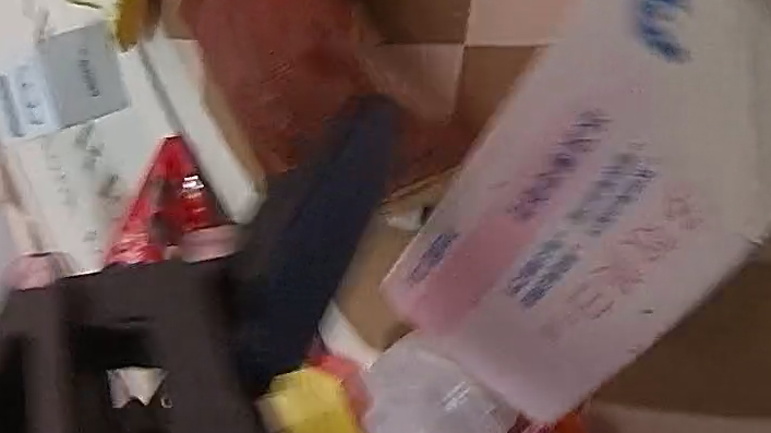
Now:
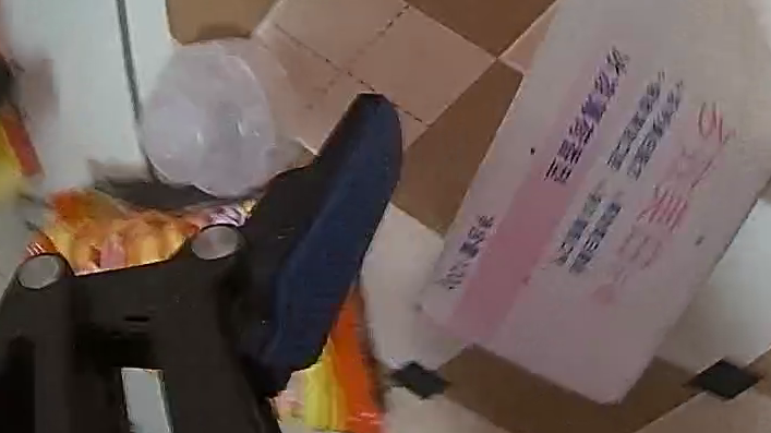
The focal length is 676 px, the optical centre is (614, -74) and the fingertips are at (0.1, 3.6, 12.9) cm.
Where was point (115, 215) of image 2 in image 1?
out of view
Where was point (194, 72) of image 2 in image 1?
[395, 380]
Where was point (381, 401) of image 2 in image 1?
out of view
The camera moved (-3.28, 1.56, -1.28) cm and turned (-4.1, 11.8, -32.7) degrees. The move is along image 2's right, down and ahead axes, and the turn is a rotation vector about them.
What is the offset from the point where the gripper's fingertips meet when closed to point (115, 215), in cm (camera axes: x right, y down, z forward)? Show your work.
Same point in image 1: out of view, so can't triangulate
Depth by eye ≈ 13.6 cm
Right of the camera ≈ -13.9 cm
Down from the camera ≈ 8.0 cm
From the fingertips = (right, down, depth) − fingertips = (-13.9, 8.0, 13.6) − (0.1, 3.6, 12.9) = (-14.0, 4.4, 0.7) cm
Between the fingers? no
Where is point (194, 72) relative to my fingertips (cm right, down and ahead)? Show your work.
Same point in image 1: (395, 380)
Lens distortion: too large to triangulate
Depth by eye ≈ 14.5 cm
Right of the camera ≈ -10.7 cm
Down from the camera ≈ 3.7 cm
From the fingertips = (right, down, depth) − fingertips = (-10.7, 3.7, 14.5) − (0.1, 3.6, 12.9) = (-10.8, 0.1, 1.6) cm
Between the fingers? no
